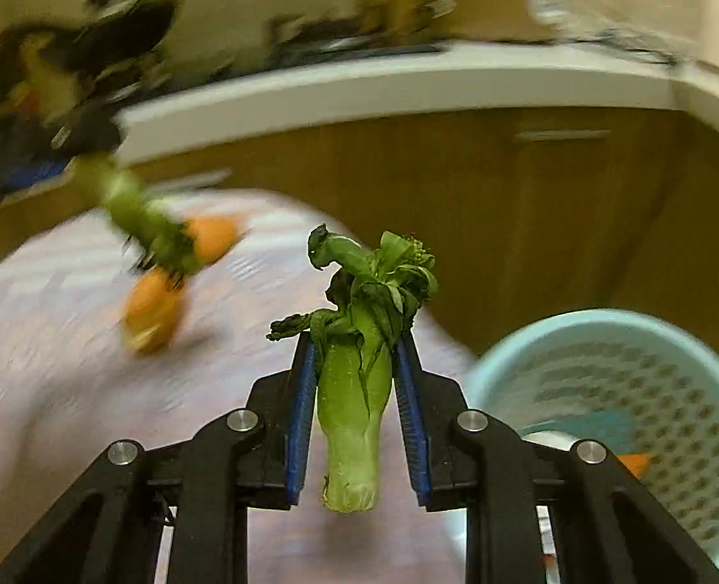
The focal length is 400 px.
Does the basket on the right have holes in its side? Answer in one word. Yes
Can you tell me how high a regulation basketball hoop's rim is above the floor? A regulation basketball rim is 10 feet, or about 3.05 metres, above the floor.
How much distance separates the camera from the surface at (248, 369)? 243mm
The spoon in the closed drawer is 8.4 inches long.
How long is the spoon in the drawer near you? The spoon in the drawer is 8.4 inches long.
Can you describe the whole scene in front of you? I'm holding a leafy vegetable stalk upright between my two gripper jaws, above a table with a patterned covering. To the left are two blurry orange items and another vegetable stalk, and a basket sits at the lower right. Behind the table are kitchen cupboards with a cluttered countertop above them.
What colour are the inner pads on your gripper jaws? The inner pads on my gripper jaws are blue.
